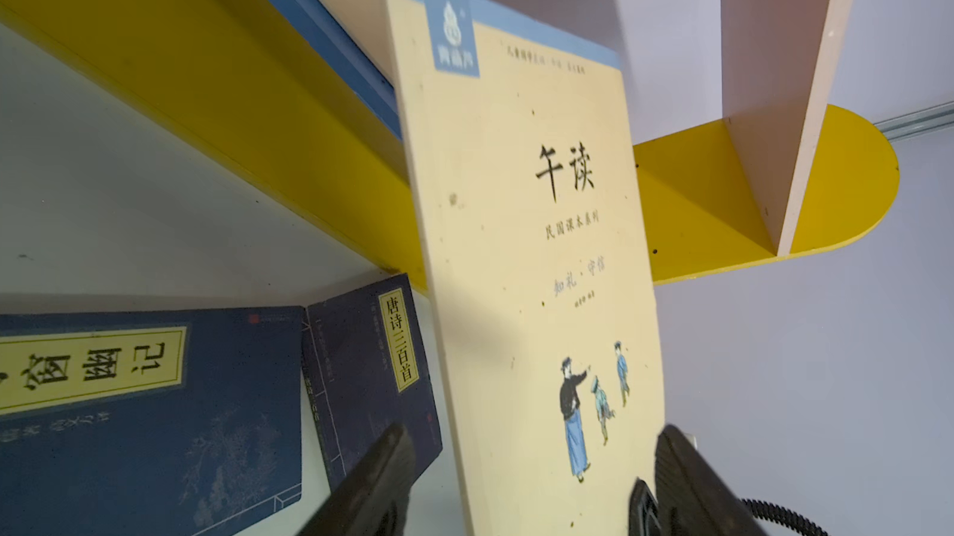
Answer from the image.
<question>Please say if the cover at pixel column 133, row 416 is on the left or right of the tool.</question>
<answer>left</answer>
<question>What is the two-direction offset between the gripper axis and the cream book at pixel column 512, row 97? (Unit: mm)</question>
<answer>left by 8 mm; up by 55 mm</answer>
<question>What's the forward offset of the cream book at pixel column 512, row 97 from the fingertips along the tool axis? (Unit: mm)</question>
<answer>around 93 mm</answer>
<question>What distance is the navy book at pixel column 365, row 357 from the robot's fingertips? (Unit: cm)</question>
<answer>around 32.9 cm</answer>
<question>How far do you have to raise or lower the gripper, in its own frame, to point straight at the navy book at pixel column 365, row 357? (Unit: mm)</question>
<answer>down by 194 mm</answer>
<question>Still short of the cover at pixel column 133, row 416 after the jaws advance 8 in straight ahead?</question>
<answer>no</answer>
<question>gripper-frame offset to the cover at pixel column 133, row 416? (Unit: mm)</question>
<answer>left by 213 mm; down by 99 mm; forward by 82 mm</answer>
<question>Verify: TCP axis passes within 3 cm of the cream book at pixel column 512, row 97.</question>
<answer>no</answer>
